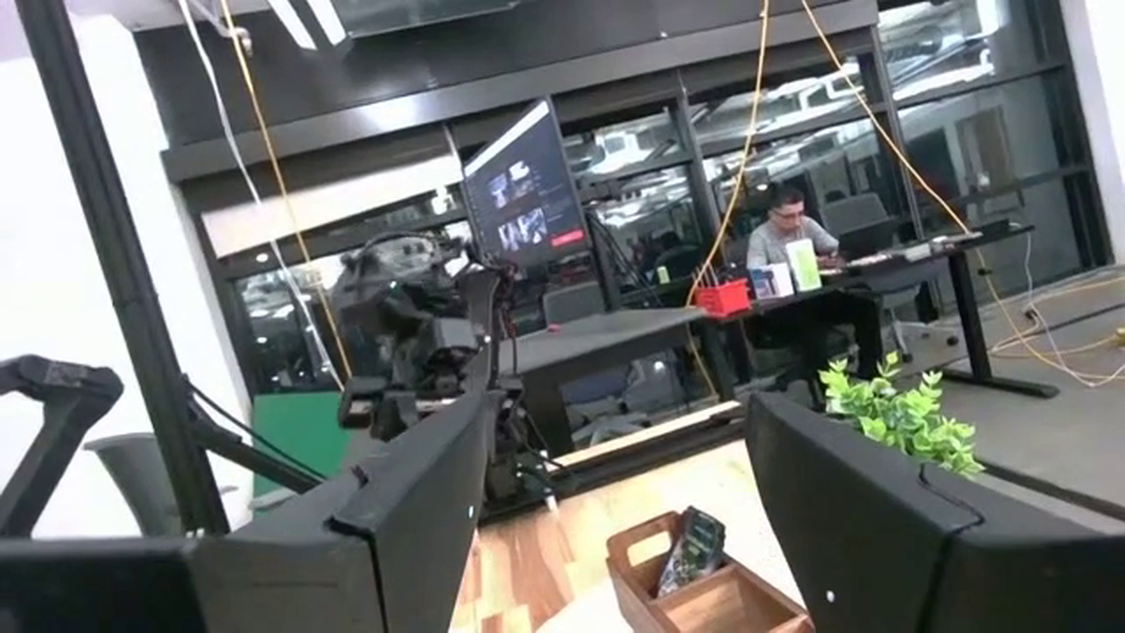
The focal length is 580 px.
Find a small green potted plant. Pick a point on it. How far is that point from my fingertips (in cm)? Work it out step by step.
Where the fingertips would meet: pixel (632, 414), depth ≈ 10.9 cm
Small green potted plant: pixel (897, 415), depth ≈ 36.5 cm
Forward = object depth - fingertip depth = 36.5 - 10.9 = 25.6 cm
Right of the fingertips ≈ 19.5 cm
Down from the fingertips ≈ 4.5 cm
Distance = √(forward² + right² + down²) = √(25.6² + 19.5² + 4.5²) = 32.5 cm
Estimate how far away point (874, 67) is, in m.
3.799
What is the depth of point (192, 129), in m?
3.203
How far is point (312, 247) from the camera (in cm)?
339.2
